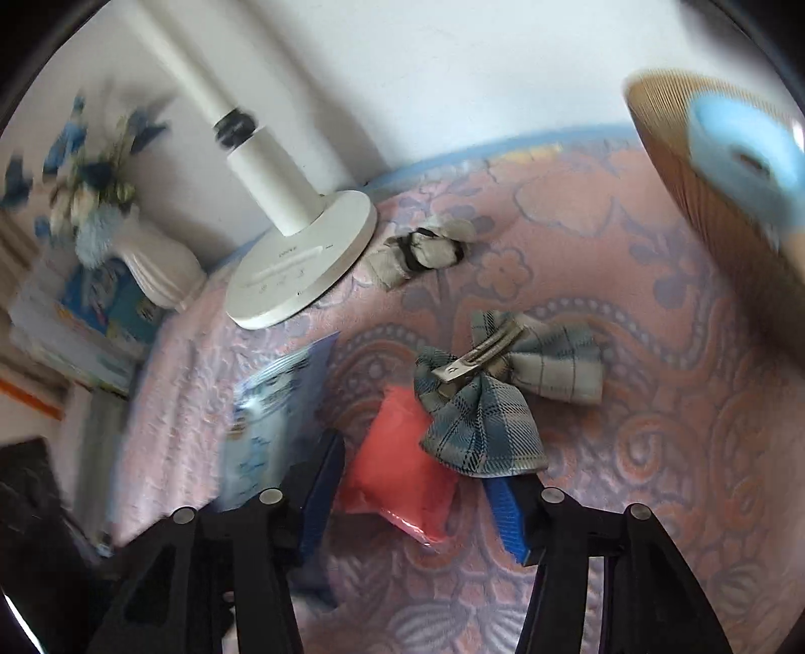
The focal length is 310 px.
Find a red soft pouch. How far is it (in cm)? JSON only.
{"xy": [397, 473], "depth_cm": 9.8}
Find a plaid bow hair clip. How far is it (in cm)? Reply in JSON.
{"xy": [483, 402], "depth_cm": 10.2}
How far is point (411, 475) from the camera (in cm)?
9.7
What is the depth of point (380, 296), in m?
0.182
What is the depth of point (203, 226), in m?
0.338
